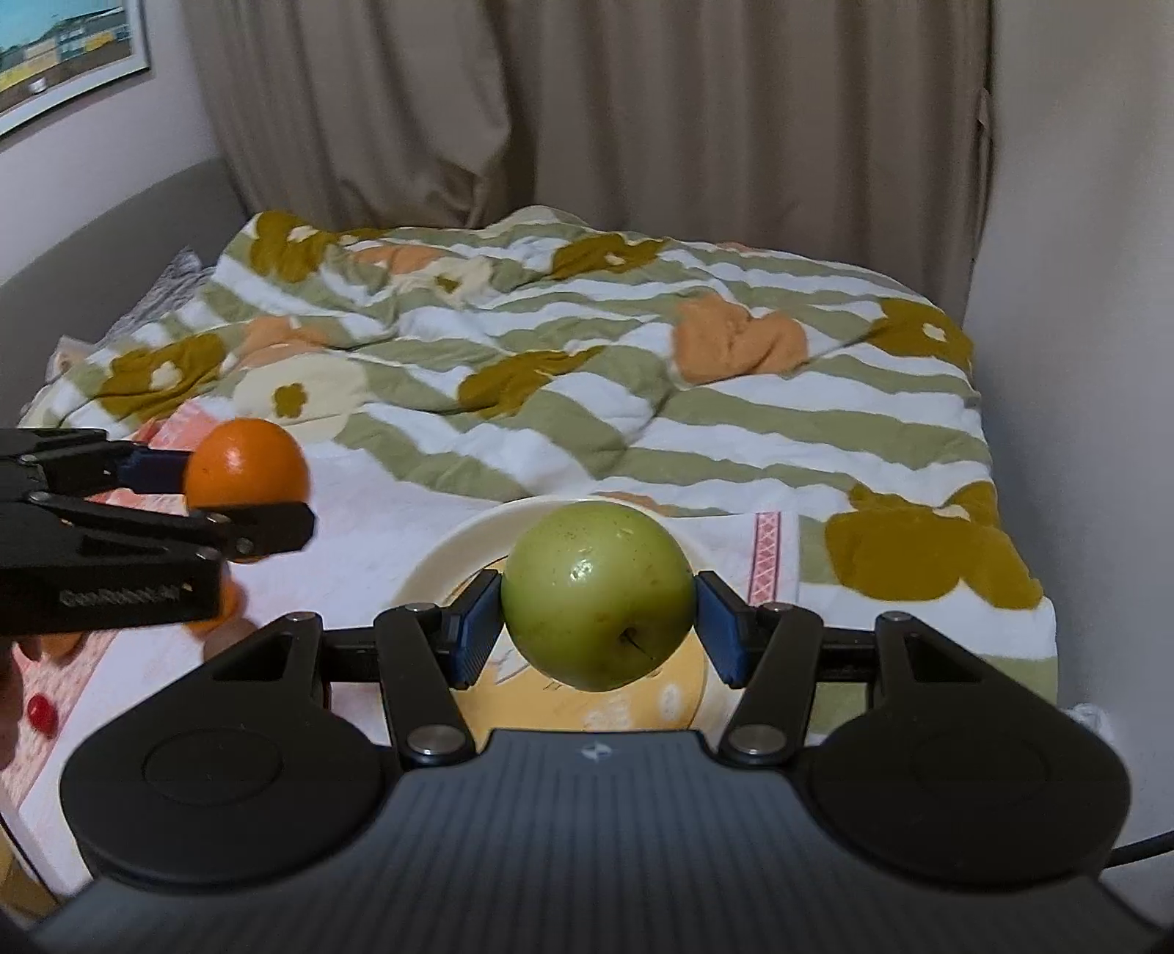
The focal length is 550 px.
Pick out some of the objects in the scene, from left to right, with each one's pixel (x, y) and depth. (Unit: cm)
1. striped floral blanket: [537, 350]; 86.1 cm
2. white yellow plate: [686, 691]; 26.6 cm
3. brown curtain: [850, 130]; 97.7 cm

